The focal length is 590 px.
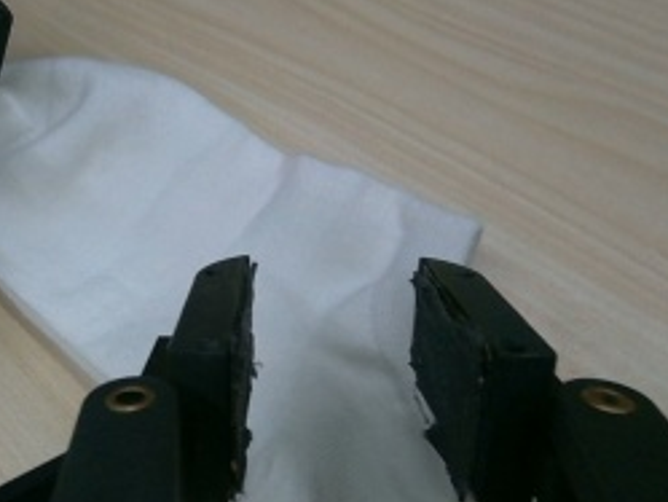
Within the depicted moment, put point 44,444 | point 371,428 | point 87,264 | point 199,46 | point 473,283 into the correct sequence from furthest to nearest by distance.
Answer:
point 199,46 → point 87,264 → point 44,444 → point 371,428 → point 473,283

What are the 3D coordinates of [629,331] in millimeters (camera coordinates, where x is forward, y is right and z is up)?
(145, 70, -19)

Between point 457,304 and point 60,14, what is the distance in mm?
209

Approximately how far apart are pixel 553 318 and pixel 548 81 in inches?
3.21

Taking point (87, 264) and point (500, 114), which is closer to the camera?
point (87, 264)

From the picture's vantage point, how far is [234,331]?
75 mm

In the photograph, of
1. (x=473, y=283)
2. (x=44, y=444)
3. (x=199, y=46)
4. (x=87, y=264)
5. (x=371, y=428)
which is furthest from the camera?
(x=199, y=46)

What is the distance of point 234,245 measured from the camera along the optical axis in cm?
15.9

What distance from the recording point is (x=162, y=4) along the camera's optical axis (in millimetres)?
218

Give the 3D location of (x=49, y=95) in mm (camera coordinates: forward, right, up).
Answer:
(185, -94, 51)

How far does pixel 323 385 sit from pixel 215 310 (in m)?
0.05

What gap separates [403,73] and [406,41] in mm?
16

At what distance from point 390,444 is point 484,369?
0.05 m

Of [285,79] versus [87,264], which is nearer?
[87,264]

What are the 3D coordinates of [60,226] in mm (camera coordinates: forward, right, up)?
(164, -80, 7)

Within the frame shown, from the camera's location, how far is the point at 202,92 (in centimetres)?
19.2

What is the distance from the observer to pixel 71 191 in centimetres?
16.9

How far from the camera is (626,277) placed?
6.01 inches

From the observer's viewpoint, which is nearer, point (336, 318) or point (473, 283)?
point (473, 283)

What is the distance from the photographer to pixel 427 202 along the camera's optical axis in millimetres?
155

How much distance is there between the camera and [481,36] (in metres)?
0.20

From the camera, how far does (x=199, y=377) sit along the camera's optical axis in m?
0.07

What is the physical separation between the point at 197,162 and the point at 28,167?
0.175 feet
